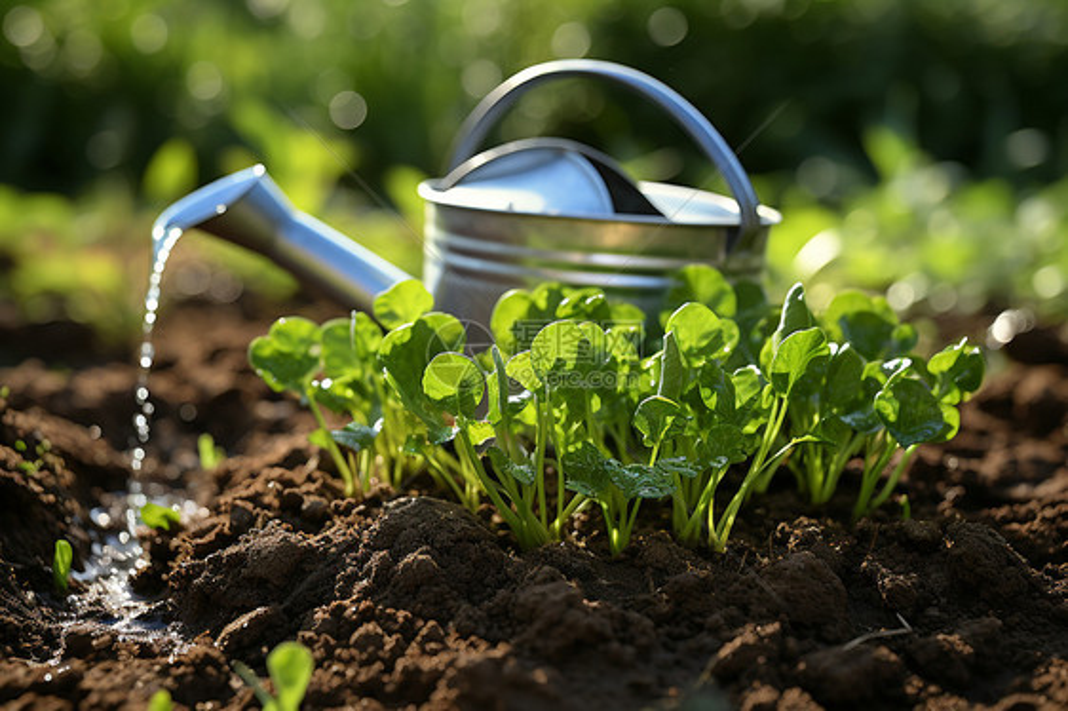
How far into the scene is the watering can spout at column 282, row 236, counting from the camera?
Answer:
92.2 centimetres
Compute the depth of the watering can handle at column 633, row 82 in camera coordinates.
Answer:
86.9 centimetres
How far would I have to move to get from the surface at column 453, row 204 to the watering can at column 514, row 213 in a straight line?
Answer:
3.9 centimetres
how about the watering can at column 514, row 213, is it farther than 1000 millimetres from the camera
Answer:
no
